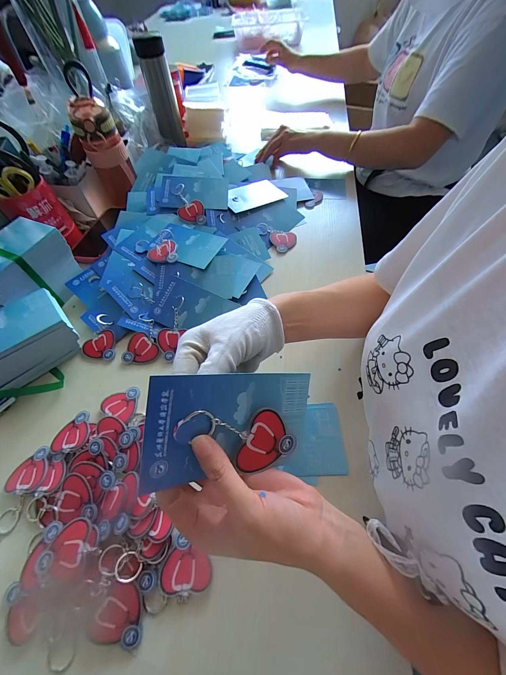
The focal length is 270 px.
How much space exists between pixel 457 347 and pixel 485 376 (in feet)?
0.10

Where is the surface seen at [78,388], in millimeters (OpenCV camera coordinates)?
(-254, 74, 390)

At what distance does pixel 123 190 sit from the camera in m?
0.61

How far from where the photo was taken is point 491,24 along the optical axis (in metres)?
0.49

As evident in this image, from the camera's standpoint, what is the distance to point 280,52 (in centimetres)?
116.7

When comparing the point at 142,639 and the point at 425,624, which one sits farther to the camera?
the point at 142,639

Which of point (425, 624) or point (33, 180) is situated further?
point (33, 180)

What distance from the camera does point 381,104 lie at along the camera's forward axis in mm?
769

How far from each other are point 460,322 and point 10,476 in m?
0.49

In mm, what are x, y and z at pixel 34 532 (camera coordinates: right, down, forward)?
(-242, 216, 297)

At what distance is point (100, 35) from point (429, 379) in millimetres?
1153

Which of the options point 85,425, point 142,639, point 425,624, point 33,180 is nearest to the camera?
point 425,624

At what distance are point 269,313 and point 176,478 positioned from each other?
0.15m

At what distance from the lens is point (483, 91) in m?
0.55

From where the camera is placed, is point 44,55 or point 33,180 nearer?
point 33,180

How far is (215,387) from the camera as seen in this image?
0.19 metres

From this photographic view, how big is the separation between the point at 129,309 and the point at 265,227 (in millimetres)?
306

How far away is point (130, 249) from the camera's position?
490 millimetres

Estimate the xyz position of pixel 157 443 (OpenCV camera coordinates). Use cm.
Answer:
(-6.2, 6.9, 17.5)

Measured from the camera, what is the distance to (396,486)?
223mm

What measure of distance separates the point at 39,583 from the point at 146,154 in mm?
802

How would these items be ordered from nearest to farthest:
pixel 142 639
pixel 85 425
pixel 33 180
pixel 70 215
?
pixel 142 639 → pixel 85 425 → pixel 33 180 → pixel 70 215

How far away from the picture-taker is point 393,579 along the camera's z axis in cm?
19.3
